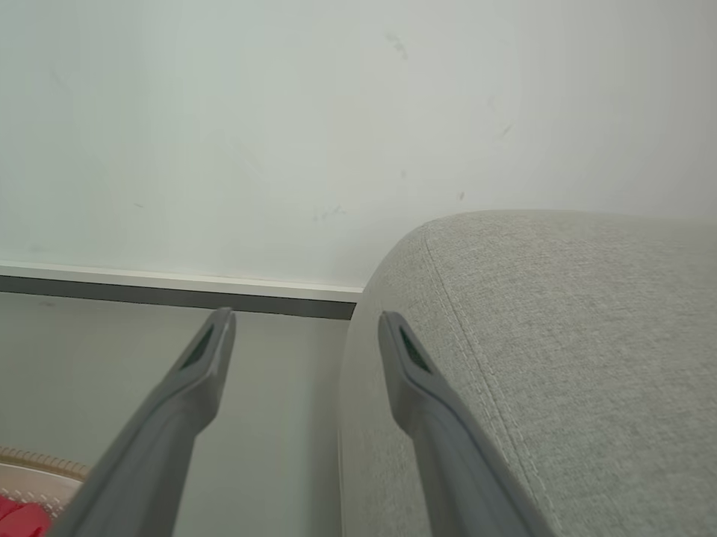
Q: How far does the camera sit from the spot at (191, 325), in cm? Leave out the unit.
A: 59.9
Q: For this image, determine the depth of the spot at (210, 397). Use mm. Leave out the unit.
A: 79
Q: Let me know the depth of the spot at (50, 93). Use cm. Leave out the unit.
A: 43.5
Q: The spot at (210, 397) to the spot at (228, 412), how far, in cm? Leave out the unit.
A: 45.8
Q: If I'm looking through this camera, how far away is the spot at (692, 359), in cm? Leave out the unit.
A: 16.6
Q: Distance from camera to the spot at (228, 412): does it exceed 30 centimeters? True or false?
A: True
